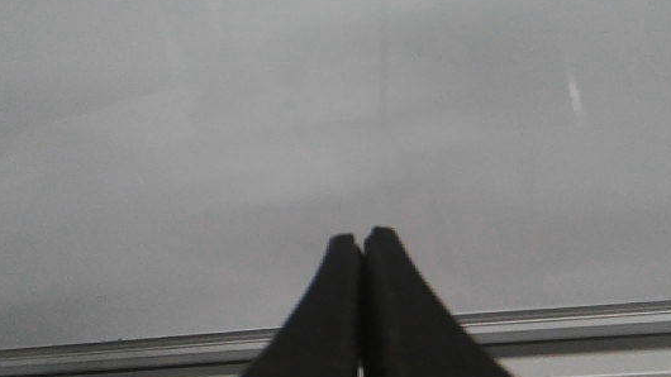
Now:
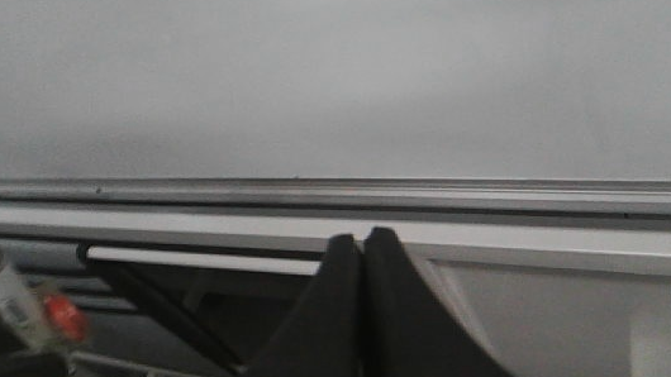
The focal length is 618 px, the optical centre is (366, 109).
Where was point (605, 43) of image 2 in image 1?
[406, 193]
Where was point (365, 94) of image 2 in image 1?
[195, 247]
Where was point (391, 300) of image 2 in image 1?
on the gripper
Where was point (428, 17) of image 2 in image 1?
[251, 174]
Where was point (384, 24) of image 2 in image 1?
[210, 182]
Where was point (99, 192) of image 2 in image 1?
out of view
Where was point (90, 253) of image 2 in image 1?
out of view
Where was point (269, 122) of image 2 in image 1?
[96, 281]
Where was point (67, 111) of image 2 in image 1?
out of view
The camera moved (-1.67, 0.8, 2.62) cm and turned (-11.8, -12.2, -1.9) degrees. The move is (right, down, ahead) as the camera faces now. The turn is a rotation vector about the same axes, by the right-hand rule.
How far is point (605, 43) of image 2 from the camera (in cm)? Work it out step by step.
Match in image 1: (406, 193)
Lens distortion: small
Without the rotation = (406, 193) rotated by (11.8, 12.2, 1.9) degrees = (541, 69)
Disparity in x = 541 - 605 = -64 px
Pixels from centre = 541 - 366 = 175 px
Depth = (focal length · move right - pixels from centre · move ahead) / disparity = (618 · (-1.67) - 175 · 2.62) / (-64) = (-1032.06 - 458.5) / (-64) = -1490.56 / (-64) = 23.3 cm
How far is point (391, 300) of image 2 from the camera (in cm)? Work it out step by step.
Match in image 1: it moves with the camera, so can't triangulate
Estimated depth ≈ 8.7 cm
